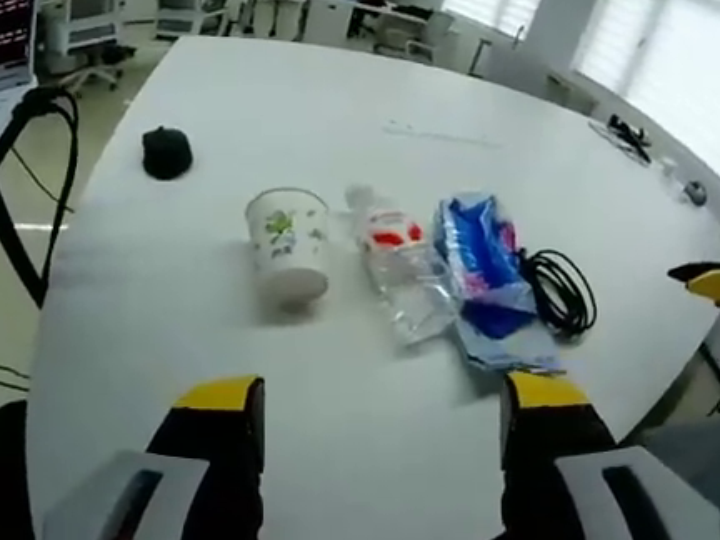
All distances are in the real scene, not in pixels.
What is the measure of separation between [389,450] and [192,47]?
98.2 cm

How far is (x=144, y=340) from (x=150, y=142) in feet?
0.809

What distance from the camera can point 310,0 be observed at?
2407mm

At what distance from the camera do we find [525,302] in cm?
31.1

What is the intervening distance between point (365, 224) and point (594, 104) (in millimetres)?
2944

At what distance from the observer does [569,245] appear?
47.4cm

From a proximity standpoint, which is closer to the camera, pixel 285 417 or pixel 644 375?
pixel 285 417

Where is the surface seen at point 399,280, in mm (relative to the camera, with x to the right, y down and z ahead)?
(34, 10, 310)

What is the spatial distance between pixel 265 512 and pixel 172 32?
2.945 meters

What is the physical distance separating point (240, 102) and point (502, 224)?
46.5 cm

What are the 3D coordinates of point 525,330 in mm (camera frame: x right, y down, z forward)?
(165, 65, 325)

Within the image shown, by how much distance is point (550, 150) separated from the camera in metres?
0.784

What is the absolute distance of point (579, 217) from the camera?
55.4cm

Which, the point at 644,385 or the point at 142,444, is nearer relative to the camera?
the point at 142,444

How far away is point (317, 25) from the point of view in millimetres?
2613

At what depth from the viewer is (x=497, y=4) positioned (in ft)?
9.655

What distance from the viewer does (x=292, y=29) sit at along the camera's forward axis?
2.424 metres

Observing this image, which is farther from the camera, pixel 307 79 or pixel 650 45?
pixel 650 45

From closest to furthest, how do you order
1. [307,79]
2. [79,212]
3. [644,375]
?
[79,212] → [644,375] → [307,79]

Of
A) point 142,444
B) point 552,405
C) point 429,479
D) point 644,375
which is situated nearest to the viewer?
point 552,405

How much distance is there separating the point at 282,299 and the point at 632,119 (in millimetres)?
2935

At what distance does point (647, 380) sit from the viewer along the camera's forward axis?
1.024 feet

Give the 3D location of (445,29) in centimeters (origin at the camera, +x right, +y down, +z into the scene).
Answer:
(79.9, -226.8, 270.2)
